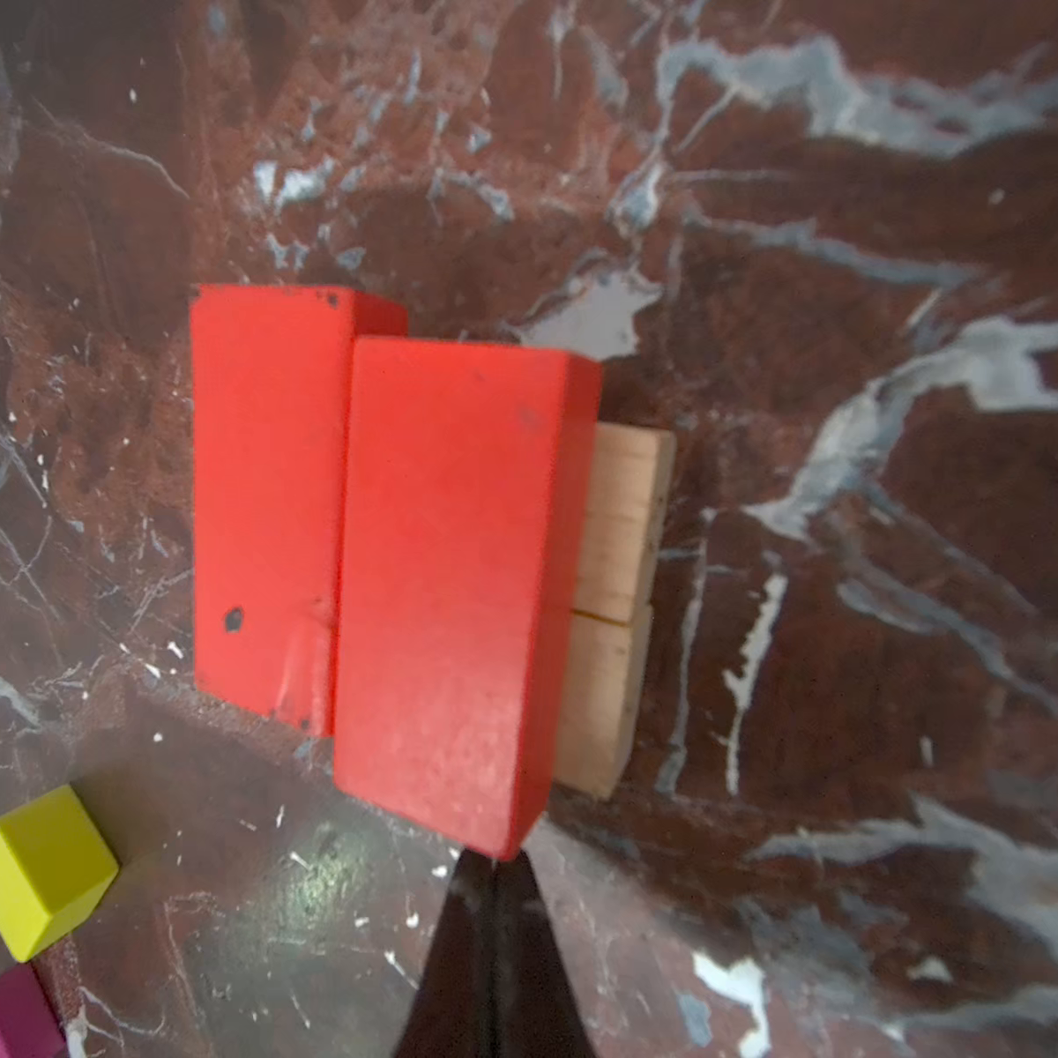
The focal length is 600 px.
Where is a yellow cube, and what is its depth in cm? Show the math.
Pixel: (45, 868)
Edges: (7, 813), (75, 927)
Size in pixels = sqrt((75 - 7)^2 + (927 - 813)^2) = 133 px
Actual size: about 3.6 cm
Depth = focal length * actual size / size in pixels = 600 * 3.6 / 133 = 16.2 cm
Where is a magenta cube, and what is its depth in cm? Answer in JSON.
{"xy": [4, 1019], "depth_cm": 19.4}
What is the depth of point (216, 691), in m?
0.099
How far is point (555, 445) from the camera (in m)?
0.067
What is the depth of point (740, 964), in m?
0.095
